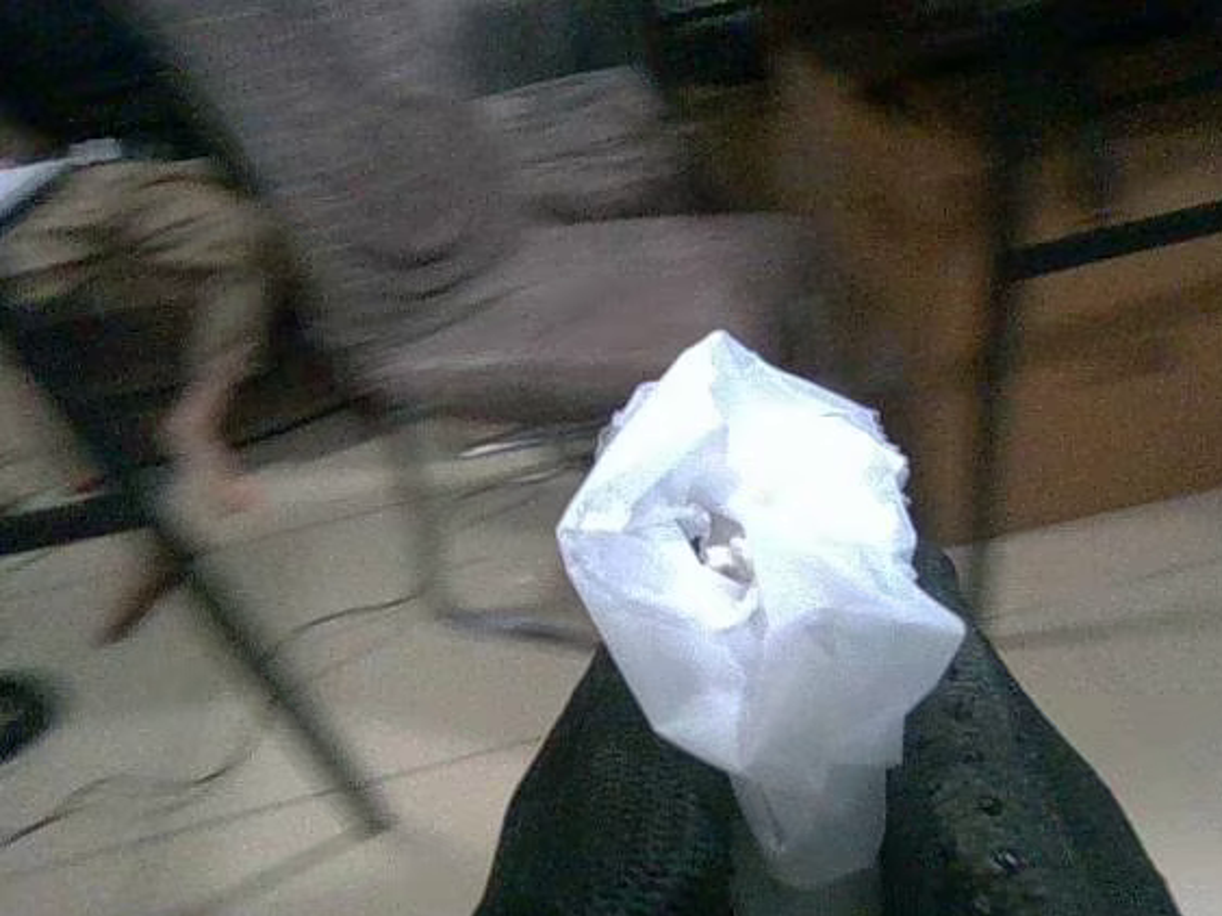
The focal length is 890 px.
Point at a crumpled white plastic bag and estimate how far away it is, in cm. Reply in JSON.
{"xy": [749, 589], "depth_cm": 6.5}
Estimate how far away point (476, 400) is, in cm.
87.5
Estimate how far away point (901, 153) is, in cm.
91.7
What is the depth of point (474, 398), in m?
0.874
